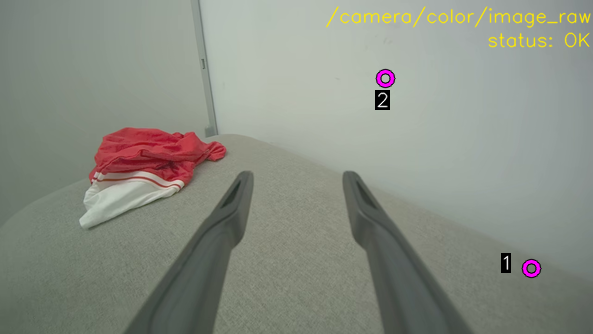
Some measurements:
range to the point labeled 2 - 50.0 centimetres
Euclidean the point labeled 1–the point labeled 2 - 41.3 centimetres
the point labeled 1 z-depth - 28.6 centimetres
